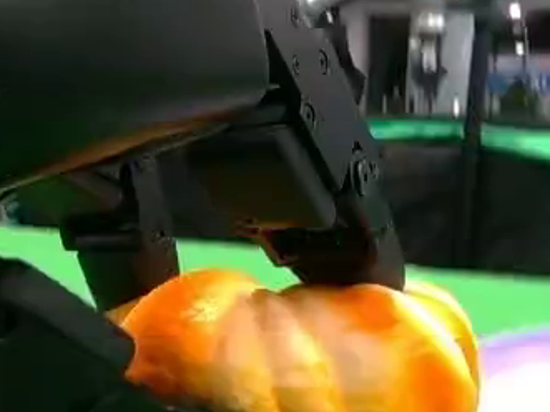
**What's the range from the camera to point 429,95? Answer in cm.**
That's 168.2 centimeters.

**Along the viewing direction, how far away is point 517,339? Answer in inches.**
Point 517,339 sits about 11.1 inches away.

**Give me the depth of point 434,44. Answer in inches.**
The depth is 64.7 inches.

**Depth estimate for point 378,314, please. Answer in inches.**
It's about 5.4 inches away.

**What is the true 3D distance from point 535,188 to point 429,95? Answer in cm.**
They're about 79.4 centimeters apart.

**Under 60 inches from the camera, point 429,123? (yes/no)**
Yes.

